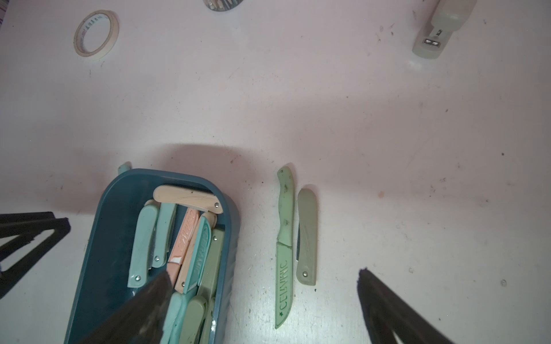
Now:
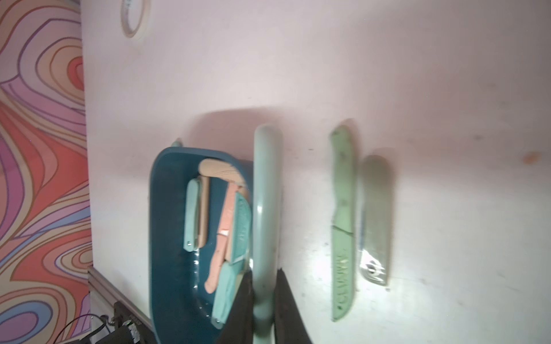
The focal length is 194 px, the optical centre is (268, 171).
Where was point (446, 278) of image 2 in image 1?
[349, 273]
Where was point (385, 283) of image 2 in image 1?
[314, 284]
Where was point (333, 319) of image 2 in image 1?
[275, 326]
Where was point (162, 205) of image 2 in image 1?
[104, 229]
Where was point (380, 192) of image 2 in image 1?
[310, 214]
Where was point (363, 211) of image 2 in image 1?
[299, 229]
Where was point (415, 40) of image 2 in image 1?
[328, 121]
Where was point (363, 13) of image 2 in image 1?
[299, 98]
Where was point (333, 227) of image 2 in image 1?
[278, 243]
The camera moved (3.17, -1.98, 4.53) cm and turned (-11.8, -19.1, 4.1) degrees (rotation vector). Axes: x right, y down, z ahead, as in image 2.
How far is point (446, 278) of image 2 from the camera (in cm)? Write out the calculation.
Match in image 1: (349, 273)
Lens distortion: small, but non-square pixels can throw off triangulation
Estimated depth ≈ 14.4 cm
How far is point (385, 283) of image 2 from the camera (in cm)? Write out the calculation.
Match in image 1: (314, 284)
Lens distortion: small, but non-square pixels can throw off triangulation
Estimated depth ≈ 16.6 cm
